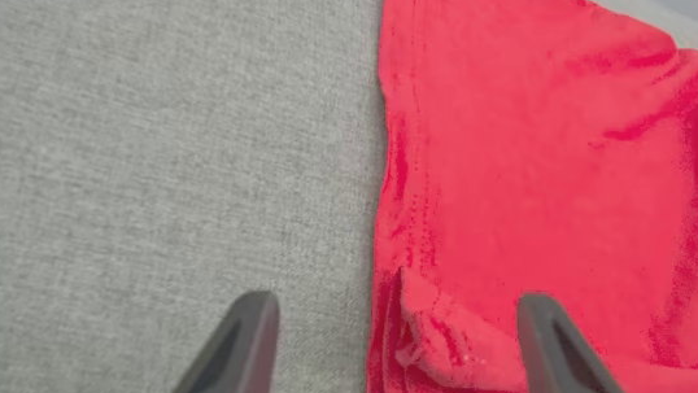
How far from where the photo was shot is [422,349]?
15.8cm

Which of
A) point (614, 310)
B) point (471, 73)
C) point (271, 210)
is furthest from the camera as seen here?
point (471, 73)

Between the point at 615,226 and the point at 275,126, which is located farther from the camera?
the point at 615,226

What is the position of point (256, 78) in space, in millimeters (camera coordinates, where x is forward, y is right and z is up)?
(206, -28, 36)

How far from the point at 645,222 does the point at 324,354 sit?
0.14m

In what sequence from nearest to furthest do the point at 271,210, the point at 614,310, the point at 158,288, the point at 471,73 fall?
1. the point at 158,288
2. the point at 271,210
3. the point at 614,310
4. the point at 471,73

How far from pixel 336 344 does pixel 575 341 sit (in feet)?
0.30

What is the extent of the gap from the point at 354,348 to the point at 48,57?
0.378ft

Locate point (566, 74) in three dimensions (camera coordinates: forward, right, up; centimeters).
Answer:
(26.0, 8.9, 5.0)

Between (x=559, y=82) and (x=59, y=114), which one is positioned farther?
(x=559, y=82)

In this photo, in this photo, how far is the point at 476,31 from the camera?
0.25 m

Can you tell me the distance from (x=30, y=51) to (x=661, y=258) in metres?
0.21

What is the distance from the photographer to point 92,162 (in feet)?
0.57

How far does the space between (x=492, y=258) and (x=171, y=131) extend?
102 mm

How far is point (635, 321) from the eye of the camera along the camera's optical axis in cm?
20.7

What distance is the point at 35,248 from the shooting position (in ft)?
0.52

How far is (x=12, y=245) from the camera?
0.16 metres

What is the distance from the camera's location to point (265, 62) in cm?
21.1

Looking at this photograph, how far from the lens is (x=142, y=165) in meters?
0.18

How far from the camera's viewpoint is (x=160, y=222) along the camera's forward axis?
0.565 feet

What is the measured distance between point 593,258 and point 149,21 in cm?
16.2

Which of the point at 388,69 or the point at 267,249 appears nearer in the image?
the point at 267,249

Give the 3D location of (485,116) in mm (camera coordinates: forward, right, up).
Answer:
(231, 50, 29)
